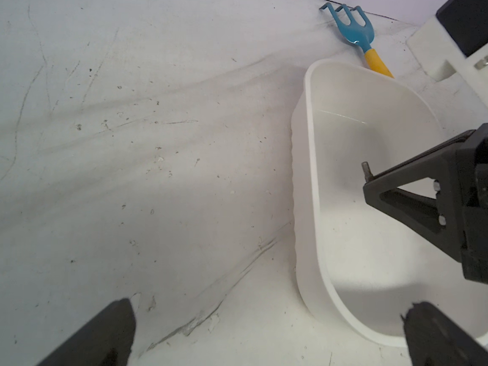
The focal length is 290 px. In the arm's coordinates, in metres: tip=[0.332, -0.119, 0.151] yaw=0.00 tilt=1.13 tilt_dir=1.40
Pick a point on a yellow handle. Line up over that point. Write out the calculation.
Yellow handle: pixel (372, 58)
Going straight down, the gripper lands at: (208, 349)
Gap right in the picture ≈ 0.189 m
Gap up in the picture ≈ 0.345 m
Picture right, in the arm's axes = (cos(yaw), sin(yaw)) = (cos(0.00), sin(0.00)) = (1.000, 0.000)
Picture up, in the arm's axes = (-sin(yaw), cos(yaw)) = (0.000, 1.000)
Move = gap right * picture right + gap up * picture up = 0.189 * (1.000, 0.000) + 0.345 * (0.000, 1.000) = (0.189, 0.345) m
New position = tip + move = (0.332, -0.119) + (0.189, 0.345) = (0.521, 0.226) m
Distance to move = sqrt(0.189^2 + 0.345^2) = 0.393 m
Lined up before the move (within 0.02 m)? 0.393 >= 0.02, so no
